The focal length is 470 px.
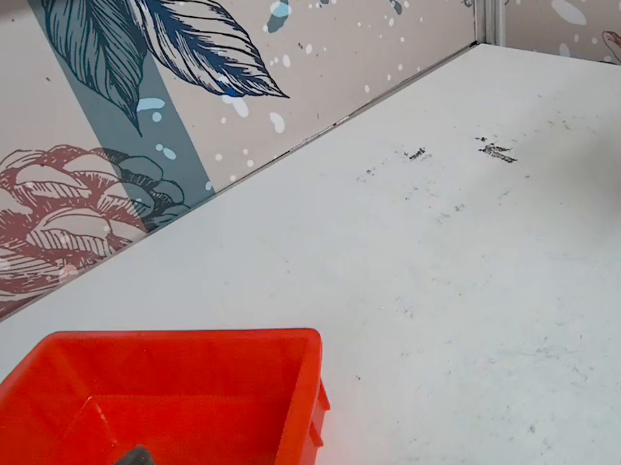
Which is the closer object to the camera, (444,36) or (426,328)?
(426,328)

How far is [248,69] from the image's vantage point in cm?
59.5

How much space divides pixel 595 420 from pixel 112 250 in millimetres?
493

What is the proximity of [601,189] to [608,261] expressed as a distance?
97 millimetres

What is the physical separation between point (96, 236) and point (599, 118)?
1.913ft

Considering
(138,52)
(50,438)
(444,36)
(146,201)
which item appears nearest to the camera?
(50,438)

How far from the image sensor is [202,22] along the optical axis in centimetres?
54.5

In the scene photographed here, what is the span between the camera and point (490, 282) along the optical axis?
14.44 inches

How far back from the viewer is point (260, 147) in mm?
633

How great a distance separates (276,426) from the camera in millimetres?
320

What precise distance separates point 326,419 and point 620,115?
1.546 feet

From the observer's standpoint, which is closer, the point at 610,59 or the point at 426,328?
the point at 426,328

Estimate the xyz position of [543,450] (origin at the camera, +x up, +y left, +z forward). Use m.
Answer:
(-0.118, -0.136, 0.263)

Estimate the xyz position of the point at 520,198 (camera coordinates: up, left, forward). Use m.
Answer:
(0.031, -0.207, 0.435)

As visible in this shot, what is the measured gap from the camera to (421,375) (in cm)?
32.3

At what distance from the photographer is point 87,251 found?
21.68 inches

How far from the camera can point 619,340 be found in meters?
0.299

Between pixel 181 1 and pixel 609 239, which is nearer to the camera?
pixel 609 239

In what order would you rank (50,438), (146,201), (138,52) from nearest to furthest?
(50,438) < (138,52) < (146,201)

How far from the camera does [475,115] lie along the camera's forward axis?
0.582 metres

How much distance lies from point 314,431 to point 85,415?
0.577ft

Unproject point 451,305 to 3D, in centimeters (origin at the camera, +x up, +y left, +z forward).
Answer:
(-5.3, -11.2, 36.0)

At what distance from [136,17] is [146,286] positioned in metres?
0.256
